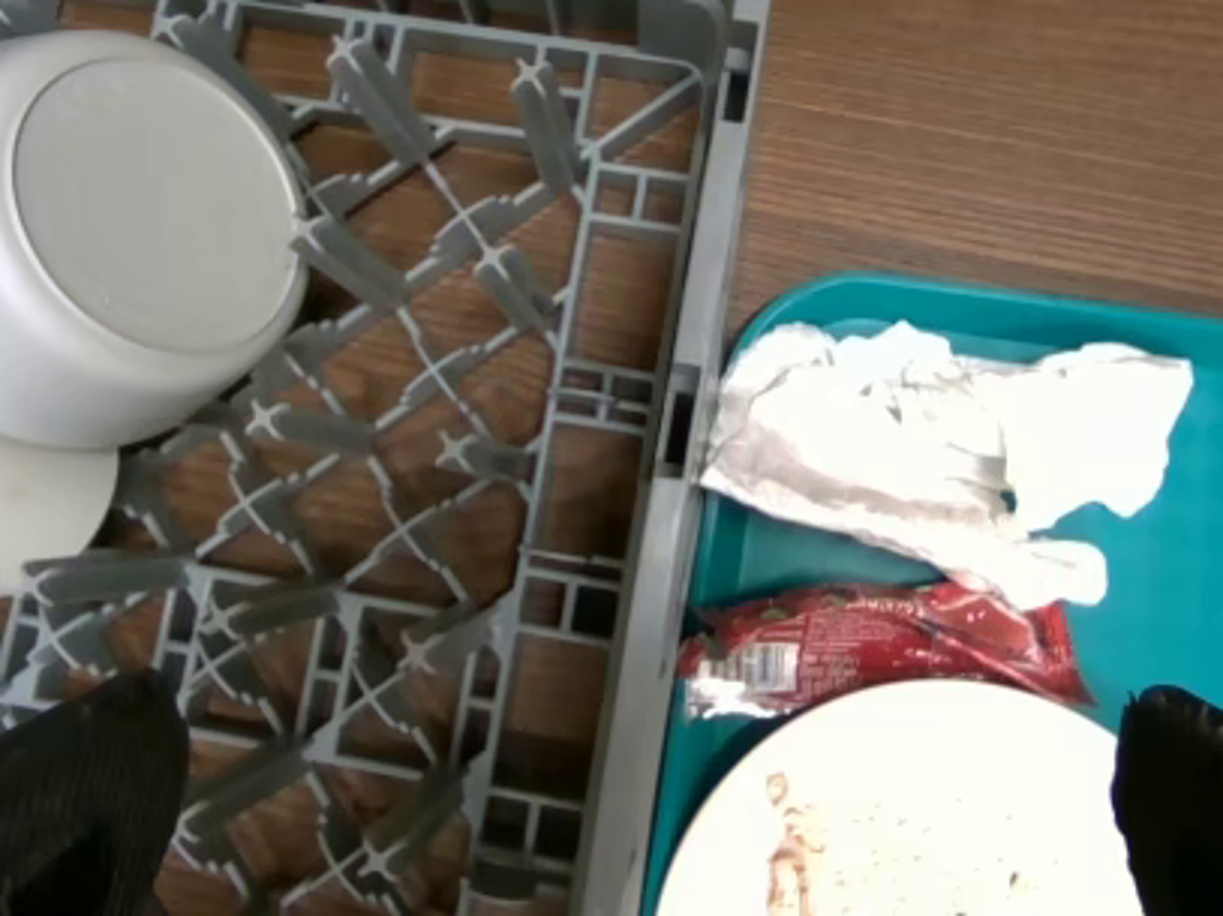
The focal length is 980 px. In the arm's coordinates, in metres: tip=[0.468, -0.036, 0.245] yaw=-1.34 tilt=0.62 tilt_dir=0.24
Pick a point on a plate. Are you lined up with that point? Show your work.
Plate: pixel (914, 809)
Where the gripper would land if it went straight down: (652, 613)
Offset right in the picture ≈ 0.086 m
Offset up in the picture ≈ -0.068 m
Picture right, in the arm's axes = (cos(yaw), sin(yaw)) = (cos(-1.34), sin(-1.34)) = (0.229, -0.973)
Picture up, in the arm's axes = (-sin(yaw), cos(yaw)) = (0.973, 0.229)
Move = offset right × picture right + offset up × picture up = 0.086 × (0.229, -0.973) + (-0.068) × (0.973, 0.229) = (-0.046, -0.099) m
Target = tip + move = (0.468, -0.036) + (-0.046, -0.099) = (0.422, -0.135) m
Distance to move = √((-0.046)² + (-0.099)²) = 0.109 m
Lined up (within 0.02 m)? 0.109 ≥ 0.02, so no
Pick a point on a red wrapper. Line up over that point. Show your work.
Red wrapper: pixel (803, 647)
Where the gripper would land if it went straight down: (652, 613)
Offset right in the picture ≈ 0.049 m
Offset up in the picture ≈ -0.017 m
Picture right, in the arm's axes = (cos(yaw), sin(yaw)) = (cos(-1.34), sin(-1.34)) = (0.229, -0.973)
Picture up, in the arm's axes = (-sin(yaw), cos(yaw)) = (0.973, 0.229)
Move = offset right × picture right + offset up × picture up = 0.049 × (0.229, -0.973) + (-0.017) × (0.973, 0.229) = (-0.005, -0.052) m
Target = tip + move = (0.468, -0.036) + (-0.005, -0.052) = (0.463, -0.088) m
Distance to move = √((-0.005)² + (-0.052)²) = 0.052 m
Lined up before moving (within 0.02 m)? 0.052 ≥ 0.02, so no
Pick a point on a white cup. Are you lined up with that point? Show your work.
White cup: pixel (61, 172)
Where the gripper would land if it went straight down: (652, 613)
Offset right in the picture ≈ -0.146 m
Offset up in the picture ≈ 0.105 m
Picture right, in the arm's axes = (cos(yaw), sin(yaw)) = (cos(-1.34), sin(-1.34)) = (0.229, -0.973)
Picture up, in the arm's axes = (-sin(yaw), cos(yaw)) = (0.973, 0.229)
Move = offset right × picture right + offset up × picture up = -0.146 × (0.229, -0.973) + 0.105 × (0.973, 0.229) = (0.069, 0.166) m
Target = tip + move = (0.468, -0.036) + (0.069, 0.166) = (0.537, 0.130) m
Distance to move = √(0.069² + 0.166²) = 0.180 m
Lined up (within 0.02 m)? 0.180 ≥ 0.02, so no
